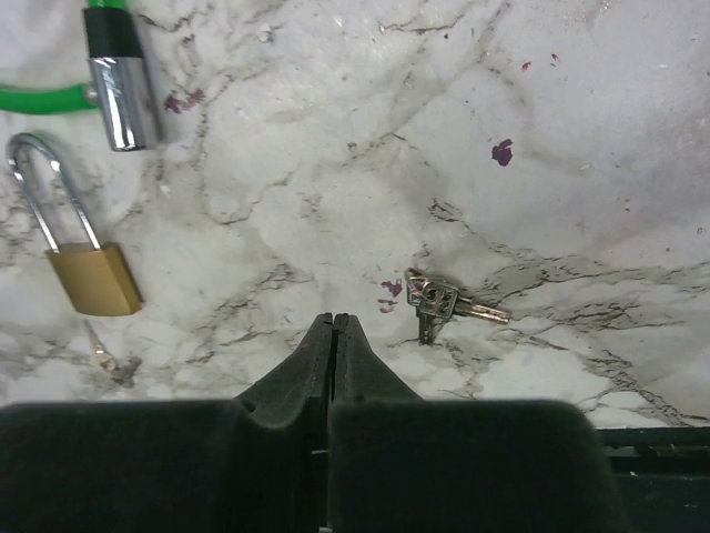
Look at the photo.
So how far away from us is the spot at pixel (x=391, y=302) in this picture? approx. 21.3 centimetres
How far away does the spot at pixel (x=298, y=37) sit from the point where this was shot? approx. 17.0 centimetres
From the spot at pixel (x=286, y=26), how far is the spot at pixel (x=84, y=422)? approx. 17.4 centimetres
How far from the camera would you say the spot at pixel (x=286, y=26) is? approx. 16.9 centimetres
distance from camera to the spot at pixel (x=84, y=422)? approx. 3.2 centimetres
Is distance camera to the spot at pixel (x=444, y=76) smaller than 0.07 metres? no
